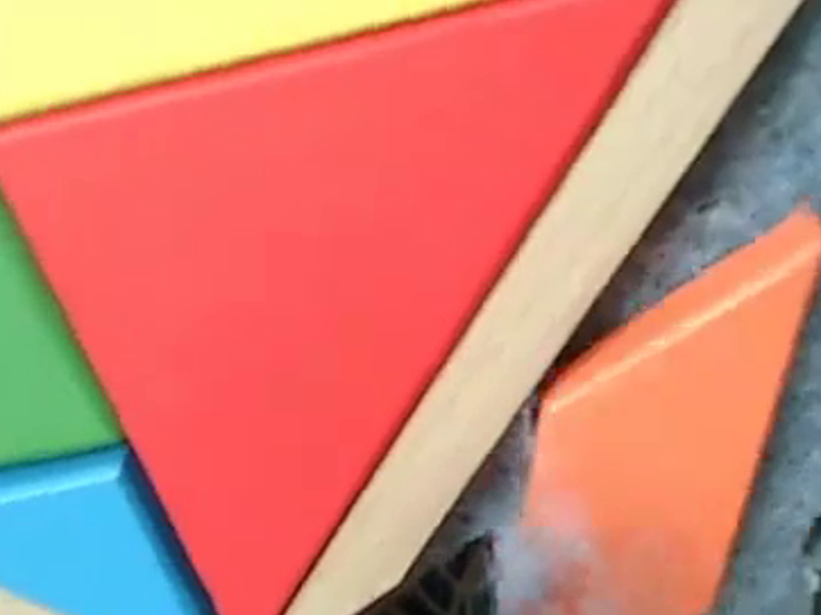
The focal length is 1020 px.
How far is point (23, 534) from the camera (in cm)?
11.9
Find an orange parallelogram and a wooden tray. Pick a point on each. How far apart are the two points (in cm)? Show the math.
Orange parallelogram: pixel (667, 430), depth ≈ 11.2 cm
Wooden tray: pixel (681, 89), depth ≈ 9.6 cm
Difference across the image ≈ 3.2 cm
Depth difference = 11.2 - 9.6 = 1.6 cm
Distance = √(difference across the image² + depth difference²) = √(3.2² + 1.6²) = 3.6 cm
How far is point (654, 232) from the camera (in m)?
0.111
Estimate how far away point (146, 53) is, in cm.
9.5
